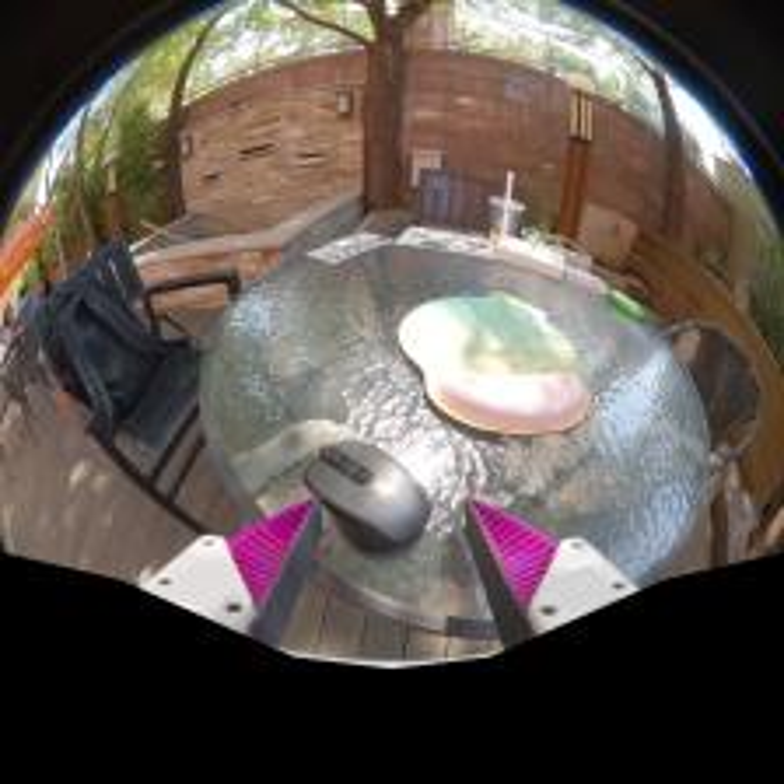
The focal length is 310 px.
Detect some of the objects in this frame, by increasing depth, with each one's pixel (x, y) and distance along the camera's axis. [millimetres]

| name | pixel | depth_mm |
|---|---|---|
| pastel mouse pad | [488, 362] | 320 |
| green marker | [631, 309] | 458 |
| white box | [523, 253] | 543 |
| clear cup with straw | [505, 211] | 588 |
| black wooden chair | [446, 197] | 1141 |

